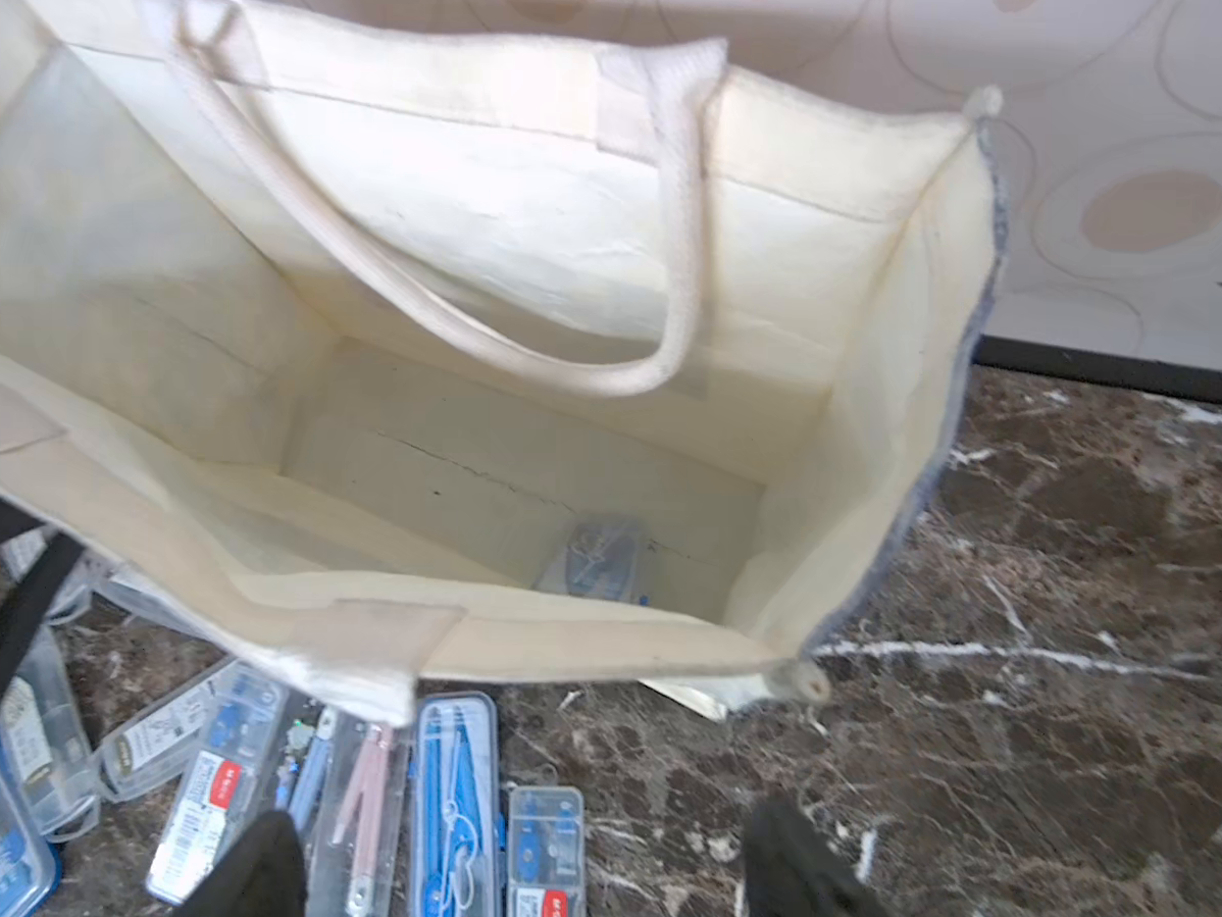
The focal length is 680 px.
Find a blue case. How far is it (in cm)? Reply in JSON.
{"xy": [458, 828], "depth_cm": 38.6}
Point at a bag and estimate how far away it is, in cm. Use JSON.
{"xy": [248, 399], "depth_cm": 44.5}
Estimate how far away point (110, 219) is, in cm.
32.5
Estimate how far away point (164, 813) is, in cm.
43.2
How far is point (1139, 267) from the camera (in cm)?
40.3
